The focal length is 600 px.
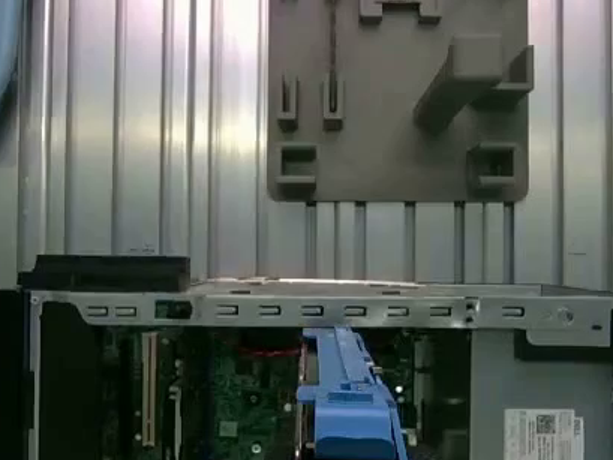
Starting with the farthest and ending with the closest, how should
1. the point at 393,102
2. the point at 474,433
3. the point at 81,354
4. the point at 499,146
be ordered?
the point at 393,102 > the point at 499,146 > the point at 81,354 > the point at 474,433

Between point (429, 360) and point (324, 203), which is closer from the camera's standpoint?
point (429, 360)

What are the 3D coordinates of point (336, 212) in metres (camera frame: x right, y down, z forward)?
(0.024, -0.014, 0.483)

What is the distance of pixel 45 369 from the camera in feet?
1.059

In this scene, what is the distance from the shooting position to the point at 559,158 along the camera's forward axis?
0.480 m

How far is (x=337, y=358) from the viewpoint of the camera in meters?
0.207

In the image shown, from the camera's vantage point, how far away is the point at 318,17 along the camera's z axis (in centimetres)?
48.3

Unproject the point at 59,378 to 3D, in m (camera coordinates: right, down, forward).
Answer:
(-0.146, 0.088, 0.348)

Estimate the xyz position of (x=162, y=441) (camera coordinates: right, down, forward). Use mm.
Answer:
(-113, 166, 461)

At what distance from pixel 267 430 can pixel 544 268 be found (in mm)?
255

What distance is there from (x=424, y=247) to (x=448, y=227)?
2.6 centimetres

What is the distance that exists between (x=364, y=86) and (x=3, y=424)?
0.346 m

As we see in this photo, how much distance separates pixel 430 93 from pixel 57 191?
30.9 cm

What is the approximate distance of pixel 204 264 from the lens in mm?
485

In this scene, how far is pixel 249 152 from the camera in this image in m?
0.488

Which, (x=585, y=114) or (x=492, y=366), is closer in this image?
(x=492, y=366)

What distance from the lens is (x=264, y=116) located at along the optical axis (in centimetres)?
49.1

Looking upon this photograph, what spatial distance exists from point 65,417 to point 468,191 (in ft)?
1.095

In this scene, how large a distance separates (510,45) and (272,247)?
0.825 feet

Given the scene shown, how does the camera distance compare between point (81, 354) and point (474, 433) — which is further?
point (81, 354)

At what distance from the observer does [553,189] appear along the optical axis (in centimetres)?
47.8

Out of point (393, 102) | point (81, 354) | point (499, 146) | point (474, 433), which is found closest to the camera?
point (474, 433)

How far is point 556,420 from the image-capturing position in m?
0.316
